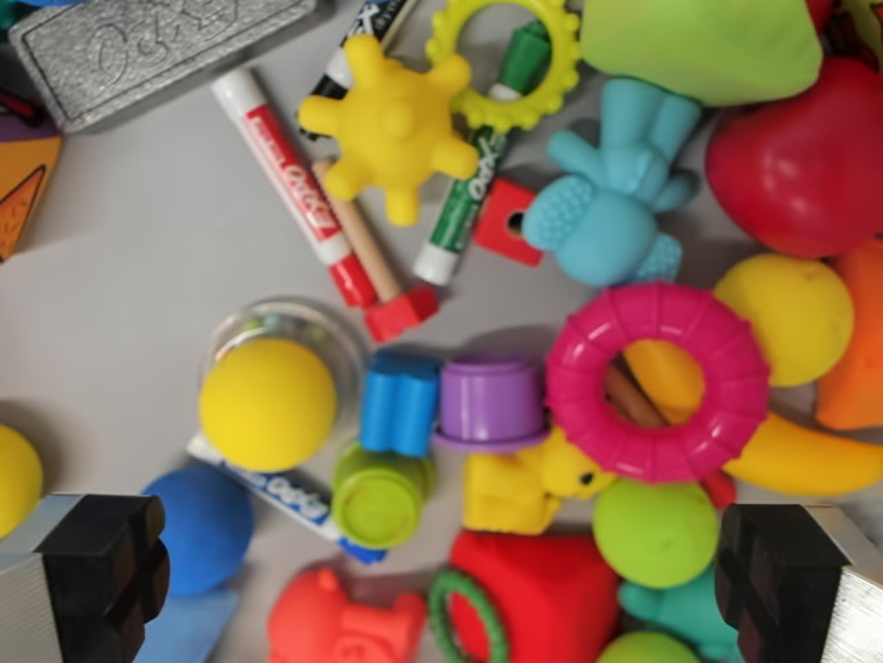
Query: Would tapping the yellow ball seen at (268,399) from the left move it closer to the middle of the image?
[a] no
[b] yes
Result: b
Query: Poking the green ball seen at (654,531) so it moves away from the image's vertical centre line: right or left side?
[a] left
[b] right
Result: a
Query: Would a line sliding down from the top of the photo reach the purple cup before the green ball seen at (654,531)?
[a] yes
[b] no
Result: a
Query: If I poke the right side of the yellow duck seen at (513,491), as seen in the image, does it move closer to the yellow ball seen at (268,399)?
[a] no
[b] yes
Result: b
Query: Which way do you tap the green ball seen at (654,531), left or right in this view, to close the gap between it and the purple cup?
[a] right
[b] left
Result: b
